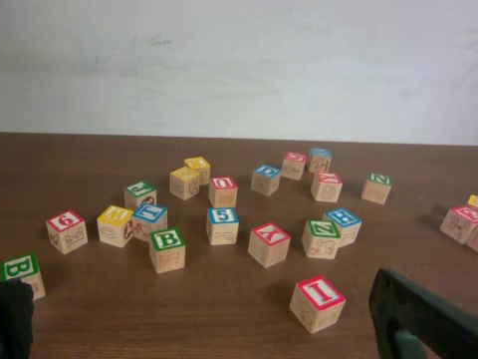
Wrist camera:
With respect to the gripper, is the red-lettered cube at pixel (x=462, y=219) located on the left or on the right?
right
Can you tell how far the red-lettered cube at pixel (x=462, y=219) is from the camera? Use inches.
approx. 15 in
